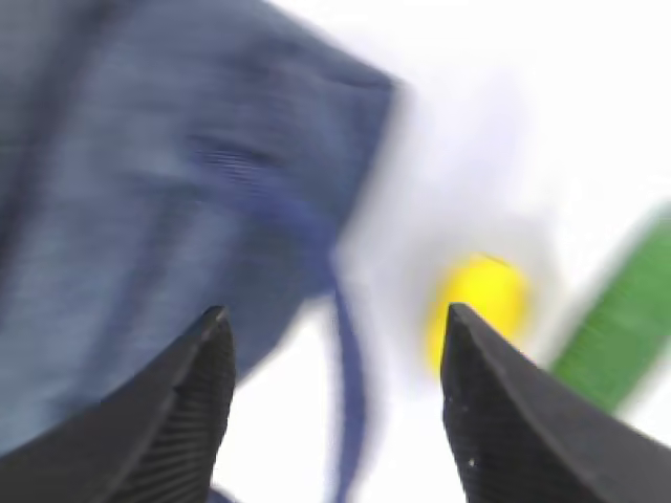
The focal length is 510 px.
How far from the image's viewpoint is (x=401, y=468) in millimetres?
323

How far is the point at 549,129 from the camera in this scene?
299 mm

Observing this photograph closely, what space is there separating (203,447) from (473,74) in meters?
0.305

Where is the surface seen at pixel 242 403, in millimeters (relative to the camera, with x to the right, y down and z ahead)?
(-76, 138, 415)

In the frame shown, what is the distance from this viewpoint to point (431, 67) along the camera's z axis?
362mm

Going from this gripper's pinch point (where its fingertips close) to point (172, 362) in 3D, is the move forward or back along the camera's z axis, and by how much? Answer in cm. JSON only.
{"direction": "back", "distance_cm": 3.1}

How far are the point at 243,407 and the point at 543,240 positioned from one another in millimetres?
265

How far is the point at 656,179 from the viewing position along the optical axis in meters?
0.259

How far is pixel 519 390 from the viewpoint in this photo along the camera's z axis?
0.082 meters

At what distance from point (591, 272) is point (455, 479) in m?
0.142

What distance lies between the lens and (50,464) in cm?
6.2

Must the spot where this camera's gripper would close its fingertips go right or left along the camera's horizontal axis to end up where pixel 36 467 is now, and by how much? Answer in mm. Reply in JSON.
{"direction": "left", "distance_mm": 34}

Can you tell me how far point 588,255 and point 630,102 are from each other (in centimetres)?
8.4

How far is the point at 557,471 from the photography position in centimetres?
6.2

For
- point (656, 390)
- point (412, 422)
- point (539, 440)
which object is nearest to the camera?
point (539, 440)

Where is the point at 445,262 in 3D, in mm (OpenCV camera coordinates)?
(68, 19, 325)

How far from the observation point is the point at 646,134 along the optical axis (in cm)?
26.5

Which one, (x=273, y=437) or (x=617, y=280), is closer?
(x=617, y=280)

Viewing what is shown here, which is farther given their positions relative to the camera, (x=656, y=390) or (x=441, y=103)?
(x=441, y=103)

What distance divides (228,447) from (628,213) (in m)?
0.335

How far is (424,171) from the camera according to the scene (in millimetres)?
348

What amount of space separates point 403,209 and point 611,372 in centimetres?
15.6

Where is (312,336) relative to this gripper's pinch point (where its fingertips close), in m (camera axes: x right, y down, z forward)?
(-0.017, 0.052, 0.259)

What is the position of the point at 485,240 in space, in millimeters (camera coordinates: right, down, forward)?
(89, 5, 310)

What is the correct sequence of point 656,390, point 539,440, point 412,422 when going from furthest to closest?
point 412,422
point 656,390
point 539,440

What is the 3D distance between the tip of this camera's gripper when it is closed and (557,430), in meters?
0.059

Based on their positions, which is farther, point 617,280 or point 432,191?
point 432,191
